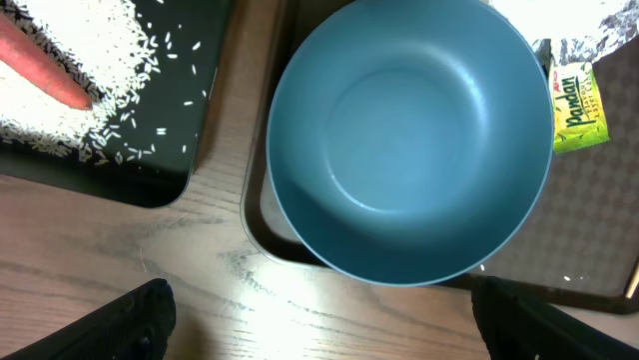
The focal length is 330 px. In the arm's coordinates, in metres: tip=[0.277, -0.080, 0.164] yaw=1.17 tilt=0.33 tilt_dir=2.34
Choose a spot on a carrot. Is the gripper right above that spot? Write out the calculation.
Carrot: pixel (23, 55)
Spot straight below the gripper: (294, 196)
Gap right in the image ~ -0.176 m
Gap up in the image ~ 0.094 m
Image right, in the arm's axes = (cos(yaw), sin(yaw)) = (cos(1.17), sin(1.17)) = (0.390, 0.921)
Image up, in the arm's axes = (-sin(yaw), cos(yaw)) = (-0.921, 0.390)
Move = gap right * image right + gap up * image up = -0.176 * (0.390, 0.921) + 0.094 * (-0.921, 0.390) = (-0.155, -0.125) m
Goal = tip + move = (0.277, -0.080) + (-0.155, -0.125) = (0.122, -0.205) m
Distance to move = sqrt((-0.155)**2 + (-0.125)**2) = 0.199 m
Lined up (within 0.02 m)? 0.199 >= 0.02, so no
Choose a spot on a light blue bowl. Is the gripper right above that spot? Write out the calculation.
Light blue bowl: pixel (409, 145)
Spot straight below the gripper: (294, 196)
Gap right in the image ~ 0.097 m
Gap up in the image ~ 0.035 m
Image right, in the arm's axes = (cos(yaw), sin(yaw)) = (cos(1.17), sin(1.17)) = (0.390, 0.921)
Image up, in the arm's axes = (-sin(yaw), cos(yaw)) = (-0.921, 0.390)
Move = gap right * image right + gap up * image up = 0.097 * (0.390, 0.921) + 0.035 * (-0.921, 0.390) = (0.006, 0.103) m
Goal = tip + move = (0.277, -0.080) + (0.006, 0.103) = (0.283, 0.023) m
Distance to move = sqrt(0.006**2 + 0.103**2) = 0.103 m
Lined up (within 0.02 m)? 0.103 >= 0.02, so no
